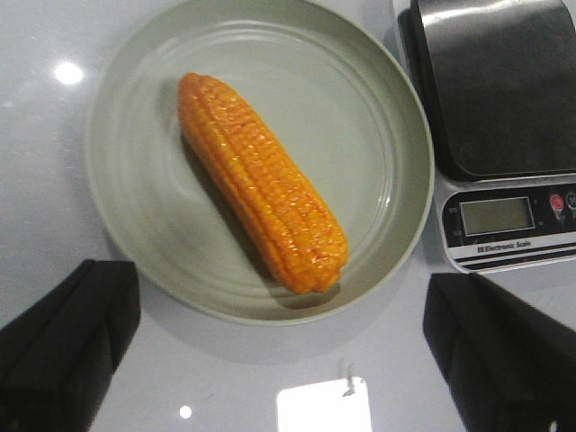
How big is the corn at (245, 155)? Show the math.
Actual size ≈ 13.1 cm
Opposite edges: (192, 73), (329, 286)
Size in the image = √((329 − 192)² + (286 − 73)²) = 253 px
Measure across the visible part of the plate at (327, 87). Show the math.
Actual size ≈ 19.1 cm
Opposite edges: (86, 162), (432, 162)
Size in the image = 432 − 86 = 346 px
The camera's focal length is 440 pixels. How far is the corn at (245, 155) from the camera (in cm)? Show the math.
Depth = focal length × actual size / size in the image = 440 × 13.1 / 253 = 22.8 cm
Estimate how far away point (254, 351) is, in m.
0.241
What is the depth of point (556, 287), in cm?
31.1
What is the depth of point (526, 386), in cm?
7.1
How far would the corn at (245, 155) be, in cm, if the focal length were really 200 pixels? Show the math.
Depth = focal length × actual size / size in the image = 200 × 13.1 / 253 = 10.4 cm
